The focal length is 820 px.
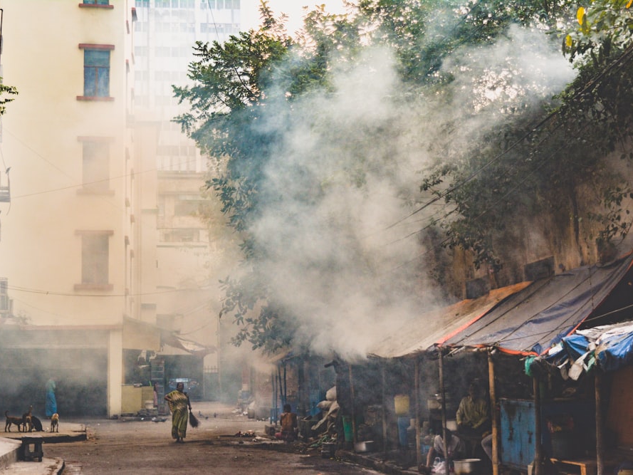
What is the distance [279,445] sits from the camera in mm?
18567

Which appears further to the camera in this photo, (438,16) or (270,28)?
(270,28)

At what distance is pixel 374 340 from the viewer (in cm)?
1557

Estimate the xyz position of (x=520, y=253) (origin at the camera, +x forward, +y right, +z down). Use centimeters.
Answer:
(1234, 304, 23)

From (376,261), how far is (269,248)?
112 inches

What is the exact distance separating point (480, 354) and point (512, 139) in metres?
3.91

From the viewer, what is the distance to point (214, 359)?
53.4m

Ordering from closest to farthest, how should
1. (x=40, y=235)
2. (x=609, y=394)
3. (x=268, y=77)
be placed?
(x=609, y=394), (x=268, y=77), (x=40, y=235)

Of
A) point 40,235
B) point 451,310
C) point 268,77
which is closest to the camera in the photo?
point 451,310

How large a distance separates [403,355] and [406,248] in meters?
3.97

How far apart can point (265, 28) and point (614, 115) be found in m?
11.1

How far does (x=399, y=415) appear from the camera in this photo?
14934 millimetres

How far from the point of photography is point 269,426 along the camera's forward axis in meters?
22.0

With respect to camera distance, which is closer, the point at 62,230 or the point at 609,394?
the point at 609,394

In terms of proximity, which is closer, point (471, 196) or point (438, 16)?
point (471, 196)

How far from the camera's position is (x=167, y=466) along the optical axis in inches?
542

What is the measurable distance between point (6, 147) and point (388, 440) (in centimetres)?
1965

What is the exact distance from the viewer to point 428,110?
13.7m

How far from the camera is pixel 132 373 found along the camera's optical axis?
33970 millimetres

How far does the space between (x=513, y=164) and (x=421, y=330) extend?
12.5 ft

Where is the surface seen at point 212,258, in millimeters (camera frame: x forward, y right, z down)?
(43070, -5452, 1083)

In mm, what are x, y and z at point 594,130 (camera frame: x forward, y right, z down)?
(9768, 3276, -1260)

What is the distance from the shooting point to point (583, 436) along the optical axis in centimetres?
1017
